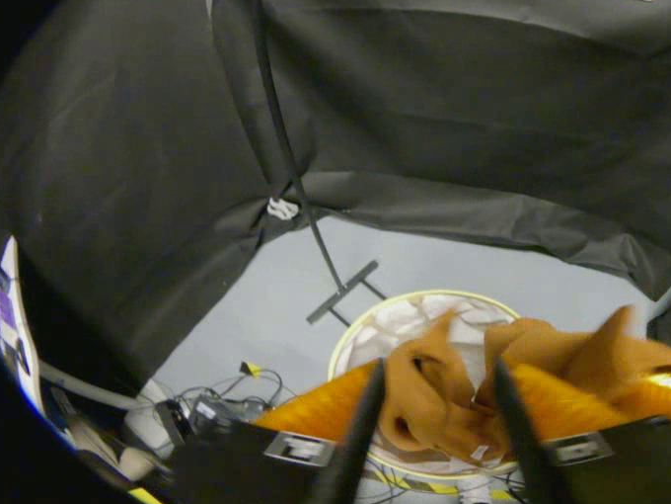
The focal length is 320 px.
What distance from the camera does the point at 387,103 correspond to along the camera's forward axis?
2.248 ft

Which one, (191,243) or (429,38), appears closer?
(429,38)

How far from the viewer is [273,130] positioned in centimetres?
90.4

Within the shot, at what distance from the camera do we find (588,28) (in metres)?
0.300

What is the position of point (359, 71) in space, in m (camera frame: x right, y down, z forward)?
(0.022, -0.479, 0.642)

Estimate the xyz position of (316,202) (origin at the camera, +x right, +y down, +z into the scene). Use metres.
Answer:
(-0.069, -0.184, 1.043)

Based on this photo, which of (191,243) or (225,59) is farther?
(191,243)

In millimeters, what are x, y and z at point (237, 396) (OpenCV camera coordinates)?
(-326, 467, 811)

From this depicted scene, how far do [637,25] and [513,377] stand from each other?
720 millimetres

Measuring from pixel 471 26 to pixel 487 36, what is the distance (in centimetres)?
4.2

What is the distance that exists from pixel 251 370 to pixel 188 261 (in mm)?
448

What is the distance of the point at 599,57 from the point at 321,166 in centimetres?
85.5

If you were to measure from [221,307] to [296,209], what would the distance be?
1.487ft

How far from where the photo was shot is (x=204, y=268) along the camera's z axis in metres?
1.045

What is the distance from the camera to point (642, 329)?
0.582 m

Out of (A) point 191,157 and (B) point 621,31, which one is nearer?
(B) point 621,31

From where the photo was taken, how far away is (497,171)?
2.321ft

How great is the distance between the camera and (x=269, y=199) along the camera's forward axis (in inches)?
41.99

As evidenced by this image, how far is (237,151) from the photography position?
90.8 cm

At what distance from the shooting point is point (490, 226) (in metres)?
0.833

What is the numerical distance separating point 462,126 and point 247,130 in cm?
63.1

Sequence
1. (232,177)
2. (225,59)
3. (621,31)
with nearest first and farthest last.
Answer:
(621,31), (225,59), (232,177)

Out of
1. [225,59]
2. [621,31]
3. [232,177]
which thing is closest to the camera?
[621,31]
